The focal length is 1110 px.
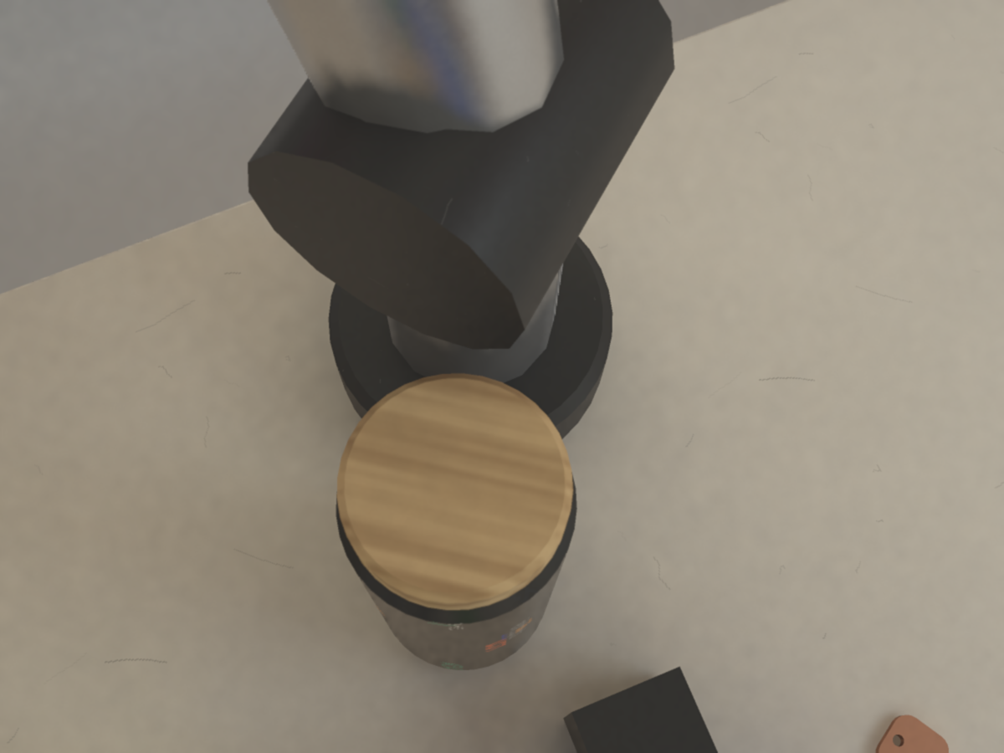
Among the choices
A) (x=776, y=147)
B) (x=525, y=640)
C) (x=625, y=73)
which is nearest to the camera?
(x=625, y=73)

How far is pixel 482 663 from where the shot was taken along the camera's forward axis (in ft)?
1.223

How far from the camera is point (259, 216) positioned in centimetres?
45.1

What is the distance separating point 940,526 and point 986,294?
0.325ft

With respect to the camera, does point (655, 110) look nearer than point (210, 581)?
No

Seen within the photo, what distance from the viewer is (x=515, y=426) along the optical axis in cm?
26.7

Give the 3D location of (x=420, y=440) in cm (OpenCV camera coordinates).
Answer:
(-1.9, 1.5, 26.6)

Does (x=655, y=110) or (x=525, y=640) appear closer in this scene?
(x=525, y=640)

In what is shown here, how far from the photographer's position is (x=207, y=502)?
1.348ft

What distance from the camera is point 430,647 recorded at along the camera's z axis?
330 mm

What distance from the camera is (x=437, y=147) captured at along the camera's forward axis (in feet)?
0.794

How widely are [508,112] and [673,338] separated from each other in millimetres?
205

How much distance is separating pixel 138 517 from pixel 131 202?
1.017ft

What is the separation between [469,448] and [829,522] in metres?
0.199

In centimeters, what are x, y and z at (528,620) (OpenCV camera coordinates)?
(0.8, 7.0, 32.0)

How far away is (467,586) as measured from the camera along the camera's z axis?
0.254 meters

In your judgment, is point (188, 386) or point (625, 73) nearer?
point (625, 73)

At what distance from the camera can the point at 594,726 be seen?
35.0 centimetres

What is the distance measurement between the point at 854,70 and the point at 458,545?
324mm

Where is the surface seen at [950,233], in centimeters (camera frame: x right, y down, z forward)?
(18.3, -5.9, 45.4)

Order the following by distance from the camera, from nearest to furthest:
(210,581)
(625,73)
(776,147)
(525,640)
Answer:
(625,73) < (525,640) < (210,581) < (776,147)

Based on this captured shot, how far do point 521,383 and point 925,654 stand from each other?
17.4 centimetres

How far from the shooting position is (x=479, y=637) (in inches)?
11.85
